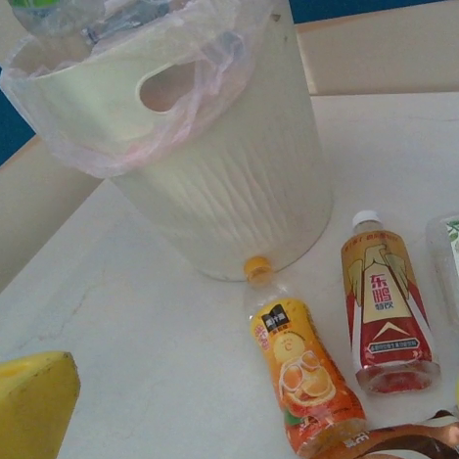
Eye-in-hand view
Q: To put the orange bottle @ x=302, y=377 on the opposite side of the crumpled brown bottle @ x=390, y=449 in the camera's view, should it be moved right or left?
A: Right
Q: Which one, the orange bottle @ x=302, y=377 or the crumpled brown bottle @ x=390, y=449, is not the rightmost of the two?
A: The orange bottle
